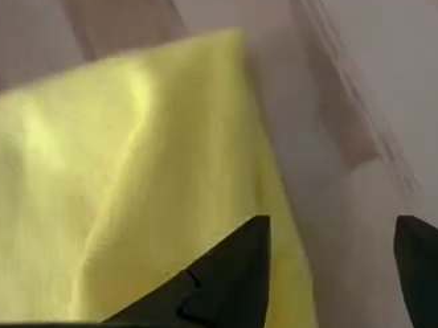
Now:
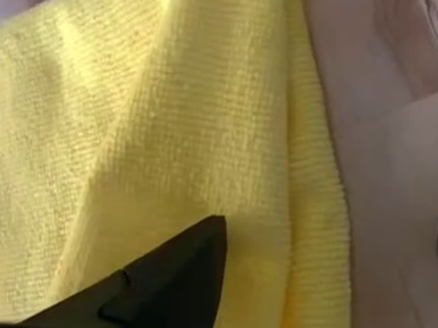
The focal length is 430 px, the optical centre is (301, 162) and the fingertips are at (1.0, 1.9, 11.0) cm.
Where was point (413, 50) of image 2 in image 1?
[347, 131]
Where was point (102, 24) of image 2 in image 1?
[71, 118]
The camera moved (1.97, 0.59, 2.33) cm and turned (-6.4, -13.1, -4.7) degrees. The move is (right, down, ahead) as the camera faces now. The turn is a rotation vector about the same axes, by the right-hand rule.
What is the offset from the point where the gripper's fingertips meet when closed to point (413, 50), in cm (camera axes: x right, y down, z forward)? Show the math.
Same point in image 1: (347, 131)
Lens distortion: small
Corrected for the turn = (347, 131) rotated by (6.4, 13.1, 4.7) degrees = (457, 87)
Shift in x = 457 - 413 = 44 px
Pixels from centre = 457 - 301 = 156 px
Depth = (focal length * move right - pixels from centre * move ahead) / shift = (430 * 1.97 - 156 * 2.33) / 44 = (847.1 - 363.48) / 44 = 483.62 / 44 = 11.0 cm
Right of the camera = (x - centre x) * depth / focal length = (413 - 301) * 11.0 / 430 = 2.9 cm
Down from the camera = (y - centre y) * depth / focal length = (50 - 162) * 11.0 / 430 = -2.9 cm
Offset = (right, down, depth) - fingertips = (2.9, -2.9, 11.0) - (1.0, 1.9, 11.0) = (1.9, -4.8, 0.0) cm
Would the fingertips close on that exact spot? no
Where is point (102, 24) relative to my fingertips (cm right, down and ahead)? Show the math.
Same point in image 1: (71, 118)
Lens distortion: small
Corrected for the turn = (71, 118) rotated by (6.4, 13.1, 4.7) degrees = (188, 61)
Shift in x = 188 - 102 = 86 px
Pixels from centre = 188 - 301 = -113 px
Depth = (focal length * move right - pixels from centre * move ahead) / shift = (430 * 1.97 - (-113) * 2.33) / 86 = (847.1 - (-263.29)) / 86 = 1110.39 / 86 = 12.9 cm
Right of the camera = (x - centre x) * depth / focal length = (102 - 301) * 12.9 / 430 = -6.0 cm
Down from the camera = (y - centre y) * depth / focal length = (24 - 162) * 12.9 / 430 = -4.1 cm
Offset = (right, down, depth) - fingertips = (-6.0, -4.1, 12.9) - (1.0, 1.9, 11.0) = (-7.0, -6.0, 1.9) cm
Would the fingertips close on that exact spot? no
